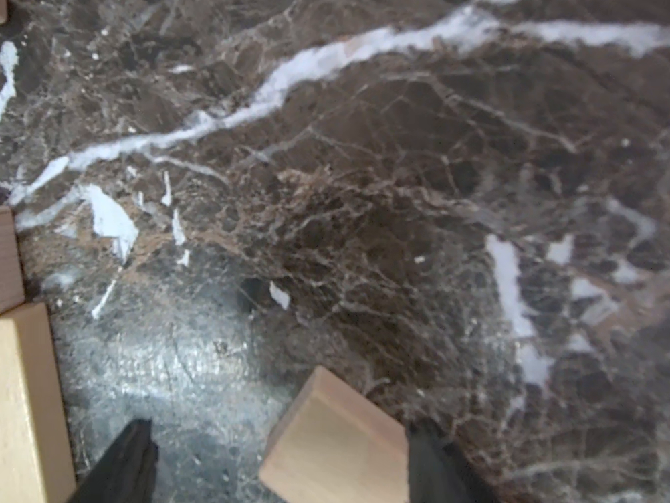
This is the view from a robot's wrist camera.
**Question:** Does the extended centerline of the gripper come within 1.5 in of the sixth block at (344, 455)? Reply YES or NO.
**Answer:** YES

